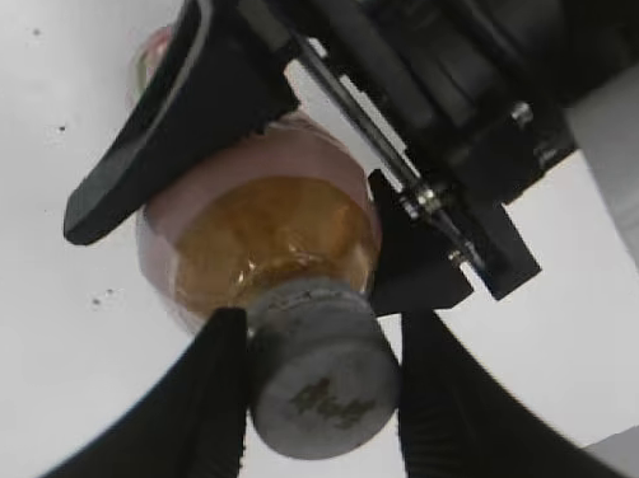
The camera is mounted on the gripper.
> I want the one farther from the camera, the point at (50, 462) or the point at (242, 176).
the point at (50, 462)
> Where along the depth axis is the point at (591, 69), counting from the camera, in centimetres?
around 12.8 cm
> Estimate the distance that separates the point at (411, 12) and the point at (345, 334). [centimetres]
around 6.9 cm
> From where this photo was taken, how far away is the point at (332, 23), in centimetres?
around 12.7 cm
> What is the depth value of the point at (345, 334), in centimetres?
around 10.8 cm
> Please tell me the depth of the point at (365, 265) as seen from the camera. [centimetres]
around 15.1 cm
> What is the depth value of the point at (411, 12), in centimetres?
around 12.9 cm
